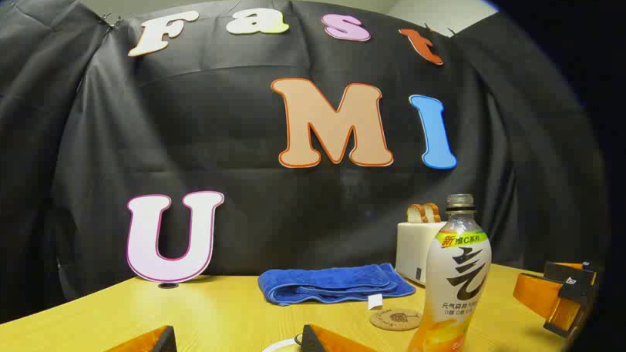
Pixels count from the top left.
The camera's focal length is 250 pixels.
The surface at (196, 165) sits 26.6 inches from the camera.
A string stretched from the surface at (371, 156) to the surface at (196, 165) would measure 20.5 inches.
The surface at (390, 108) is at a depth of 31.1 inches.
